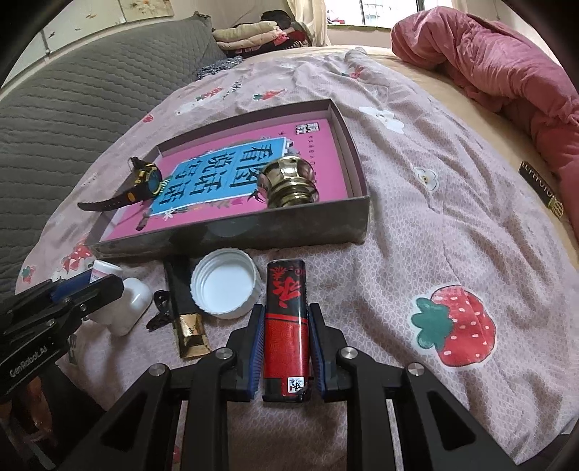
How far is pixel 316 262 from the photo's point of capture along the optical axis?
151mm

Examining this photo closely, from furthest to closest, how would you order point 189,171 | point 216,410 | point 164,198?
point 189,171, point 164,198, point 216,410

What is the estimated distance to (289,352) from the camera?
0.099 meters

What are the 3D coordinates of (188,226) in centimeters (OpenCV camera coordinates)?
(-7.0, -1.9, 14.6)

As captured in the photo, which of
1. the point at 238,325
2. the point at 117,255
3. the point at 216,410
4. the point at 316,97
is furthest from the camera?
the point at 316,97

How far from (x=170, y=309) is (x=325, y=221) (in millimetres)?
122

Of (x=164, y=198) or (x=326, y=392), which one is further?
(x=164, y=198)

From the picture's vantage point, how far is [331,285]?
0.140m

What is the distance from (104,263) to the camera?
12.6 cm

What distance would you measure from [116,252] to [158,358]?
12.4 centimetres

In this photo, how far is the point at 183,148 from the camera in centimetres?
31.4

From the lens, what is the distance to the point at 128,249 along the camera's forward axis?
0.174 meters

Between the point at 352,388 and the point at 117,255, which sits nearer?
the point at 352,388

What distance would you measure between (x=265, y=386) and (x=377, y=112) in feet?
1.231

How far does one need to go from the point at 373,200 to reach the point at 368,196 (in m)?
0.044

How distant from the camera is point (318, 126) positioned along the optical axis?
0.258 m

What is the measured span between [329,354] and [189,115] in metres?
0.586

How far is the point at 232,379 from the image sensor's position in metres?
0.069

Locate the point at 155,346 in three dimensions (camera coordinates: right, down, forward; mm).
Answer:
(-102, 72, 140)

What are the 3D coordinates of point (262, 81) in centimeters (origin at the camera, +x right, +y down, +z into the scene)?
(-6.7, -47.0, 47.0)

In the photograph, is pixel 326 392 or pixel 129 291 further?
pixel 129 291

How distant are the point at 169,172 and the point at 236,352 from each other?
29.7cm

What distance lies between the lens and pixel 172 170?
28.0 cm
